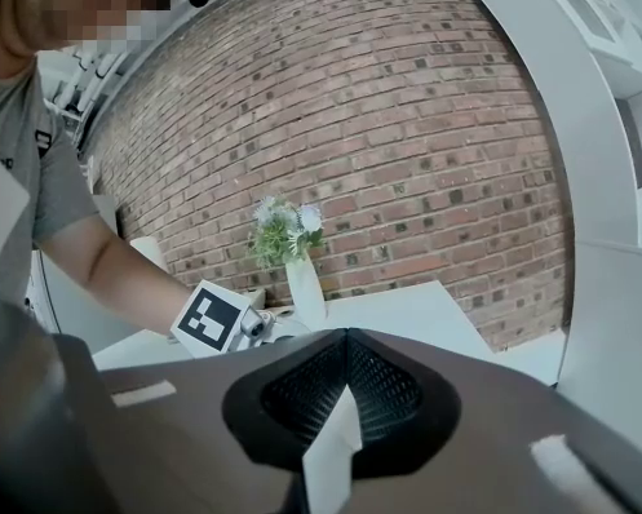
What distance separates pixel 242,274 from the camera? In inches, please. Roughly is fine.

about 30 in

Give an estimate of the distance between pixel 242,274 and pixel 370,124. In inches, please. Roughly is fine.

about 28 in

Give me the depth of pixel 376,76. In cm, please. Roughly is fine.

about 46 cm

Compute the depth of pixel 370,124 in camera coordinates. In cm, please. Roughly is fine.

about 51 cm

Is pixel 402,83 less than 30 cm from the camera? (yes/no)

no

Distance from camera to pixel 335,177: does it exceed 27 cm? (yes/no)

yes

